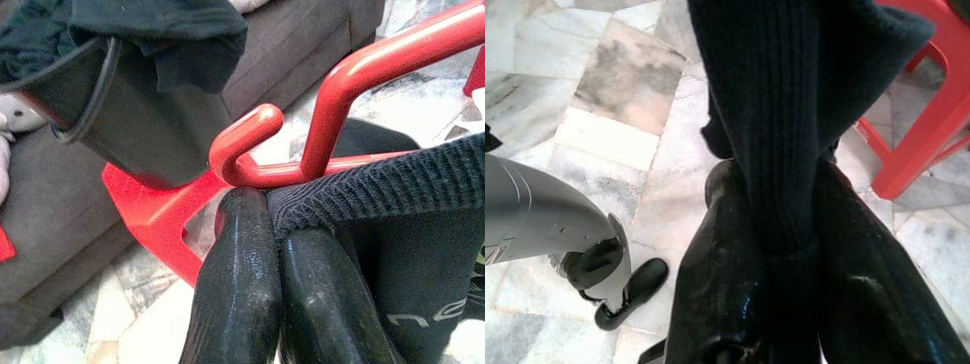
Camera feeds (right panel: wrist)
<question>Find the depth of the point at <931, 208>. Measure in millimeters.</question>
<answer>820</answer>
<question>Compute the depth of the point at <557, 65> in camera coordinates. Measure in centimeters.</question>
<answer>103.3</answer>
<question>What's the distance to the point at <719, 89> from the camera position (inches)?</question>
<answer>2.4</answer>
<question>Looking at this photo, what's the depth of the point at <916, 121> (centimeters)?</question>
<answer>64.9</answer>
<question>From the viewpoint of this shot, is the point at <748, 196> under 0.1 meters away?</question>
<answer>Yep</answer>
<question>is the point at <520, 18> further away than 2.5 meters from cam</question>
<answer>Nope</answer>
